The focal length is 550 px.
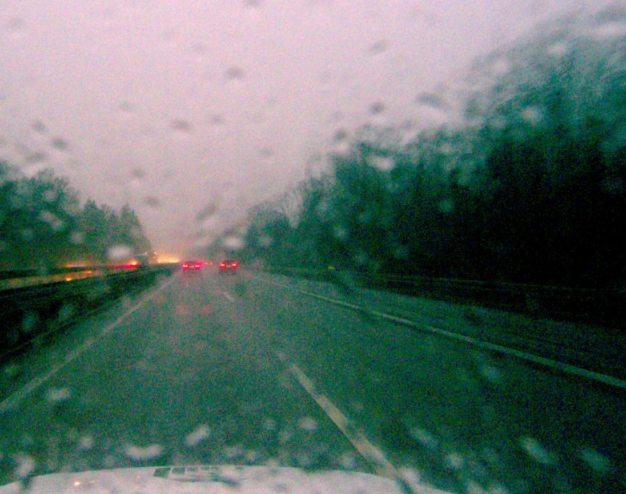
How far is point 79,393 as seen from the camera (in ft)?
19.5

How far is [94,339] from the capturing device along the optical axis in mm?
10112

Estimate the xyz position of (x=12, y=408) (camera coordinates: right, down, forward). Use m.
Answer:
(-3.15, 1.69, 5.32)

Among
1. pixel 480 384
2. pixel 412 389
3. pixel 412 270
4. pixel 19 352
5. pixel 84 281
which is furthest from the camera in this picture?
pixel 412 270

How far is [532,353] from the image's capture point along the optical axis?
972 cm

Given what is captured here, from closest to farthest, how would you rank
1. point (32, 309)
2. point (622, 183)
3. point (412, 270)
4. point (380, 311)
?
point (32, 309), point (380, 311), point (622, 183), point (412, 270)

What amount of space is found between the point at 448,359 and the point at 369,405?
322cm

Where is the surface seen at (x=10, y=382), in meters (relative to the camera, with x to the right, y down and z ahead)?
(-3.78, 1.68, 6.32)

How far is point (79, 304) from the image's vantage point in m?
15.7

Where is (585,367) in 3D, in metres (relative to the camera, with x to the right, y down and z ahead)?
(3.57, 1.61, 8.49)

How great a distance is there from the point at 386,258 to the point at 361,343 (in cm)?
3261

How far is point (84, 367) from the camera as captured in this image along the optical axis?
743cm

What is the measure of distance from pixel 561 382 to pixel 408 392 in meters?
2.09

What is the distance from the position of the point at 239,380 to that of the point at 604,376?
15.3 feet

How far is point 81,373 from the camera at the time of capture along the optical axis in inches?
275

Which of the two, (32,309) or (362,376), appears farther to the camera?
(32,309)

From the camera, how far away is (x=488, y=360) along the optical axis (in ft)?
29.2

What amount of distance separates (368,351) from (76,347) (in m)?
4.93

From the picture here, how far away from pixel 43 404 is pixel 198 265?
50.0 m

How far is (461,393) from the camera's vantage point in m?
6.60

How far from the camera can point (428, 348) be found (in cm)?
944

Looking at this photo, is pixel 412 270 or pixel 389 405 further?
pixel 412 270

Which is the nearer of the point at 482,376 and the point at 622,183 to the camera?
the point at 482,376
